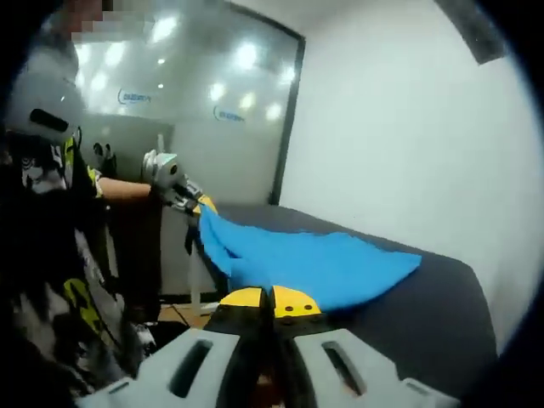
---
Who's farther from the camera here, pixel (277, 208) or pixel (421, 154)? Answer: Pixel (277, 208).
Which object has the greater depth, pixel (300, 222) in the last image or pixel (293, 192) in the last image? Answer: Pixel (293, 192) in the last image.
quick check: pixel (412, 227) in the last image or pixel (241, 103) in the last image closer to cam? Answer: Pixel (412, 227) in the last image.
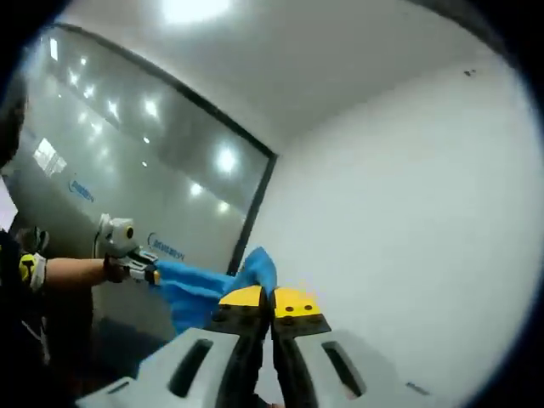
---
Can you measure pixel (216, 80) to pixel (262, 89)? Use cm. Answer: 34.1 centimetres.
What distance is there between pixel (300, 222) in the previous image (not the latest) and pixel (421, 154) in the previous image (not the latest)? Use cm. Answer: 61.3 centimetres.
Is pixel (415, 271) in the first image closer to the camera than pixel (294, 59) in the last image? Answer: Yes.
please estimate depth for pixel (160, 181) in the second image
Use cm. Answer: 93.3 centimetres.
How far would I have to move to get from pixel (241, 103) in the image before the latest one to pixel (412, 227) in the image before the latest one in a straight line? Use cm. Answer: 120.3 centimetres.
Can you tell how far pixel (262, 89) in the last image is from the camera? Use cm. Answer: 107.2 centimetres.
